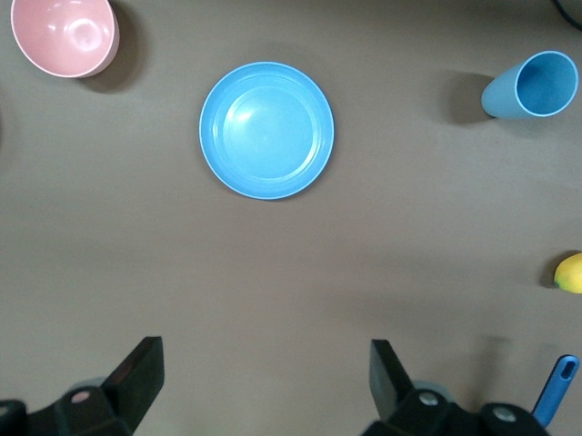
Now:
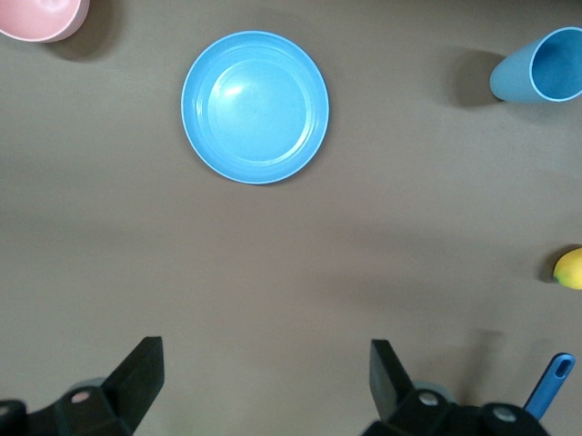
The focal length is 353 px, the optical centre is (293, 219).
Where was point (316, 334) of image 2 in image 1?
[327, 342]
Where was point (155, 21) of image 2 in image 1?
[176, 55]
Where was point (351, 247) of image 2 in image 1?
[358, 257]
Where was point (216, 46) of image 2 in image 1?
[231, 76]
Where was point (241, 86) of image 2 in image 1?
[253, 111]
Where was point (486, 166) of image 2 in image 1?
[483, 178]
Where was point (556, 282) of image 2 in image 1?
[556, 286]
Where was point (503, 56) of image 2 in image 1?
[492, 78]
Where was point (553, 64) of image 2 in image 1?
[537, 84]
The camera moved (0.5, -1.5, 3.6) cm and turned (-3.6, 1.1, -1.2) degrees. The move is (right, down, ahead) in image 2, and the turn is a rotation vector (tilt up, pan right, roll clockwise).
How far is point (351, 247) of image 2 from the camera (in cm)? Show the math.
In image 1: (358, 257)
Lens distortion: small
Without the rotation = (358, 257) rotated by (3.6, -1.1, 1.2) degrees = (350, 236)
Disparity in y = 236 - 247 = -11 px
Pixels from centre = 236 - 219 = 17 px
Depth = (focal length * move down - pixels from centre * move ahead) / disparity = (353 * (-1.5) - 17 * 3.6) / (-11) = (-529.5 - 61.2) / (-11) = -590.7 / (-11) = 53.7 cm
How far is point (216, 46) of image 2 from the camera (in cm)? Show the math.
In image 1: (231, 76)
Lens distortion: small
Without the rotation = (231, 76) rotated by (3.6, -1.1, 1.2) degrees = (225, 48)
Disparity in x = 225 - 216 = 9 px, too small to triangulate
Depth by eye ~ 45.9 cm
